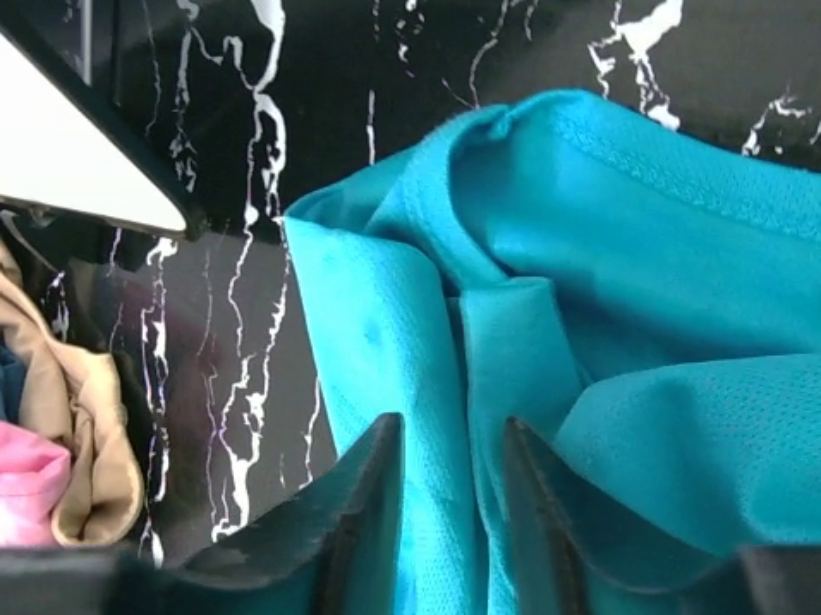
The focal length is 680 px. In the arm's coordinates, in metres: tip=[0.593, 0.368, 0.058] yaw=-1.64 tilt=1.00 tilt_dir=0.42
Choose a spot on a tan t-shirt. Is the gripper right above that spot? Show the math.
Tan t-shirt: pixel (74, 425)
Spot straight below the gripper: (476, 427)
Gap right in the picture ≈ -0.237 m
Gap up in the picture ≈ -0.021 m
Picture right, in the arm's axes = (cos(yaw), sin(yaw)) = (cos(-1.64), sin(-1.64)) = (-0.069, -0.998)
Picture up, in the arm's axes = (-sin(yaw), cos(yaw)) = (0.998, -0.069)
Move = gap right × picture right + gap up × picture up = -0.237 × (-0.069, -0.998) + (-0.021) × (0.998, -0.069) = (-0.005, 0.238) m
Goal = tip + move = (0.593, 0.368) + (-0.005, 0.238) = (0.588, 0.606) m
Distance to move = √((-0.005)² + 0.238²) = 0.238 m
Lined up (within 0.02 m)? 0.238 ≥ 0.02, so no
